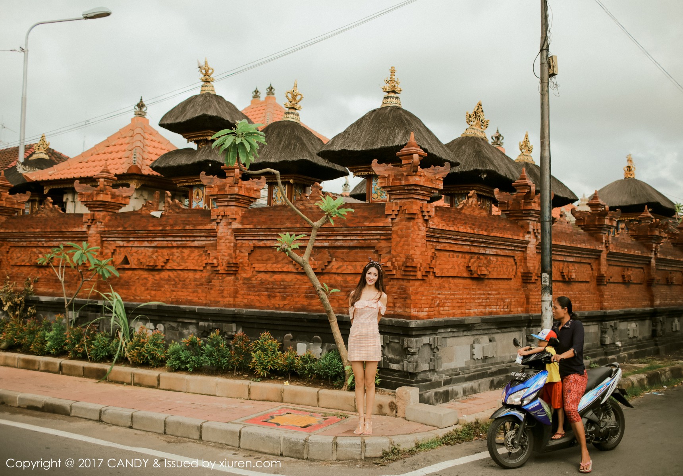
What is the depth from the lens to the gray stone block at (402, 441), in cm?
673.4
